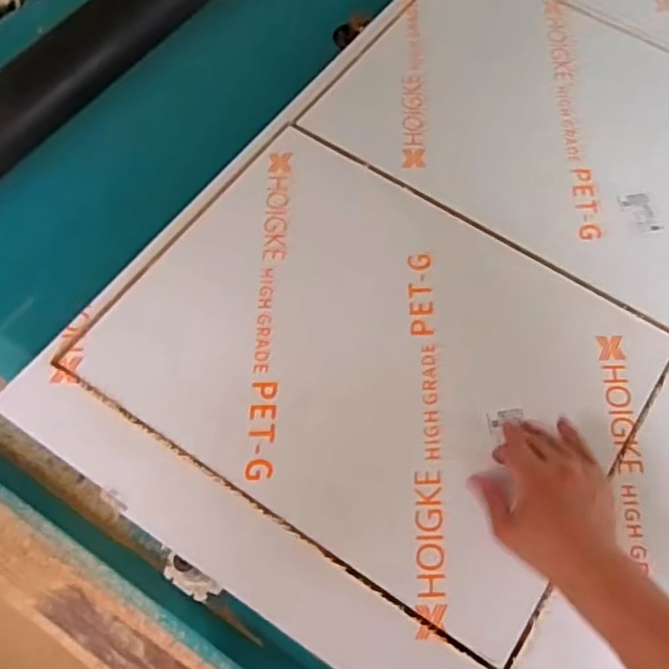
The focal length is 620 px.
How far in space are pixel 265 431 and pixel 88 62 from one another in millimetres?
423

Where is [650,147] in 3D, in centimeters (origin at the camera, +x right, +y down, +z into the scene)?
(35.0, -20.6, 66.8)

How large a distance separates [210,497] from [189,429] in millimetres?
66

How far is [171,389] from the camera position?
578 millimetres

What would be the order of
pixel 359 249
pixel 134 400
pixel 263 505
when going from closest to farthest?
pixel 263 505
pixel 134 400
pixel 359 249

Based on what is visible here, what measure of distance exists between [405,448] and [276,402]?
12.5 centimetres

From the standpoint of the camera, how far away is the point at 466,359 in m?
0.57

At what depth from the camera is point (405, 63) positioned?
2.447 feet

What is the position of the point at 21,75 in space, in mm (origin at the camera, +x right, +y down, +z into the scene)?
(-294, -242, 654)

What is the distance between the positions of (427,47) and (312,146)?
20.1 cm

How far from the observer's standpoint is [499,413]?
541mm

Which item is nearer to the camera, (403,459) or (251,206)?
(403,459)

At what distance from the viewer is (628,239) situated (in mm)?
615

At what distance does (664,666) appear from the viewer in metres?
0.35

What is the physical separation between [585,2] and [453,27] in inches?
6.90

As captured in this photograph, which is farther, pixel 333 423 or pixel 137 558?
pixel 137 558

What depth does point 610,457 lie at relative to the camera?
51.7 centimetres

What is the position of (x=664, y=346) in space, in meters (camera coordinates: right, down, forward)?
(0.317, 0.011, 0.560)

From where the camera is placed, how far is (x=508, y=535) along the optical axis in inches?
17.56

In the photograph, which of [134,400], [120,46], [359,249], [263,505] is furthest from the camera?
[120,46]

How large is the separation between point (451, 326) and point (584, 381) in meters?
0.14

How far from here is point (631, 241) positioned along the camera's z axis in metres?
0.61

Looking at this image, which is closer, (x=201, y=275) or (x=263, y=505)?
(x=263, y=505)
